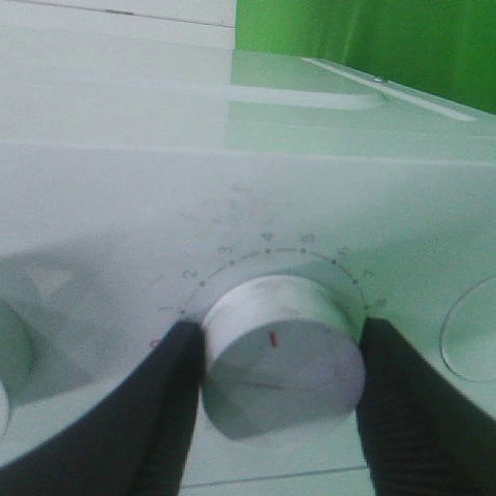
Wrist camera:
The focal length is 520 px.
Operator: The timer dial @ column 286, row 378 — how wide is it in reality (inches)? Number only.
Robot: 1.2
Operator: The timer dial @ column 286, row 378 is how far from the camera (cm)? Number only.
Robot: 10.6
